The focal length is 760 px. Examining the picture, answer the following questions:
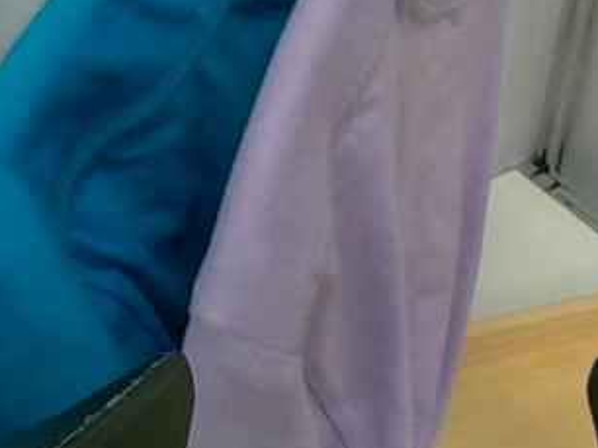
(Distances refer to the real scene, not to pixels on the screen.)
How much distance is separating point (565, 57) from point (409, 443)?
0.66 m

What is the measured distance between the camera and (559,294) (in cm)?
76.0

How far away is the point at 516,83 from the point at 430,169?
501 millimetres

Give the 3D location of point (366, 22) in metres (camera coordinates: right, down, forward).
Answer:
(0.020, -0.058, 0.224)

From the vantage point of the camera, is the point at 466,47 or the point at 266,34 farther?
the point at 466,47

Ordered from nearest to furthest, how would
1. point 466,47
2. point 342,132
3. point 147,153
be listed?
1. point 342,132
2. point 147,153
3. point 466,47

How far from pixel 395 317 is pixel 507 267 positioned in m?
0.55

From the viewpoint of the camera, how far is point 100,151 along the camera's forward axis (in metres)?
0.23

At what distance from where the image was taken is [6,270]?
19.2 centimetres

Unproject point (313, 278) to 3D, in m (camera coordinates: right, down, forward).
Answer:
(0.004, 0.015, 0.211)

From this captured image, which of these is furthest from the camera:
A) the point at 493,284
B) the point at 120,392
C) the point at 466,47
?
the point at 493,284

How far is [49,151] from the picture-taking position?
21.2 cm

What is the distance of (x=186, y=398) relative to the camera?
0.489 feet

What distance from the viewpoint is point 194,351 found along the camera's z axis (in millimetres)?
190

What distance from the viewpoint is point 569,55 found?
33.14 inches

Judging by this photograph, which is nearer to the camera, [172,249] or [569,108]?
[172,249]

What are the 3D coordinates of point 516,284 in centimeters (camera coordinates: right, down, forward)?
(22.7, 6.3, 77.4)

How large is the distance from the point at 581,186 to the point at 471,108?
544 mm

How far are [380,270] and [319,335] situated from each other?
3.3 cm

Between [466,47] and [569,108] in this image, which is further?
[569,108]

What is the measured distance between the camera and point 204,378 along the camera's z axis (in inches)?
7.51

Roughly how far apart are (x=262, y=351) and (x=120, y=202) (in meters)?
0.08

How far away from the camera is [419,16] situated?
0.923 ft
